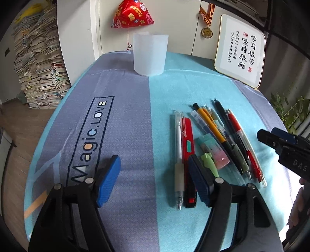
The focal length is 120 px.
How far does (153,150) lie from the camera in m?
0.136

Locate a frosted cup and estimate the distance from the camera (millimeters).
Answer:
(150,54), 210 millimeters

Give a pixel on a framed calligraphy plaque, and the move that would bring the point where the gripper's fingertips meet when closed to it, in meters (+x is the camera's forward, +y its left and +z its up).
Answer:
(240, 50), offset (0.126, -0.281, 0.286)

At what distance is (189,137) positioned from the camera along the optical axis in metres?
0.144

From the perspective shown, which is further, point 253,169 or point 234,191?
point 253,169

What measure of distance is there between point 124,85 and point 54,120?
0.484 ft

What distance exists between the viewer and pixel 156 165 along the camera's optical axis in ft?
0.407

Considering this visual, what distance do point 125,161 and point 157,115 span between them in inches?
3.24

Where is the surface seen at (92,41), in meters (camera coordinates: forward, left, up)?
(0.435, 0.326, 0.447)

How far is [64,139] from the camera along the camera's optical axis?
130 millimetres

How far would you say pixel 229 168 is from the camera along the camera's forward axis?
0.403 ft

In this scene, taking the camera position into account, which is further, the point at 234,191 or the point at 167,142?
the point at 167,142

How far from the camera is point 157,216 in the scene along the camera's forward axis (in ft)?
0.295

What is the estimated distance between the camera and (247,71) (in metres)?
0.278

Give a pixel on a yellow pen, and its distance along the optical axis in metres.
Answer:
(211,124), 0.160 metres

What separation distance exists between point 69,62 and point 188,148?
0.786 meters

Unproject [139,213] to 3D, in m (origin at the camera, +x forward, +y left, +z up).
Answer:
(0.090, 0.016, -0.083)

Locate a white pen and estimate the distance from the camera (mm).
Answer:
(178, 147), 136 mm

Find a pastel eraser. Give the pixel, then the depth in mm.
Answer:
(215, 153), 127 mm

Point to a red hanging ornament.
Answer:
(131, 15)

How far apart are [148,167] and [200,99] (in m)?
0.155

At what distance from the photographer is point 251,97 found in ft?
0.818

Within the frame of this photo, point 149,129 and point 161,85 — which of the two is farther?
point 161,85
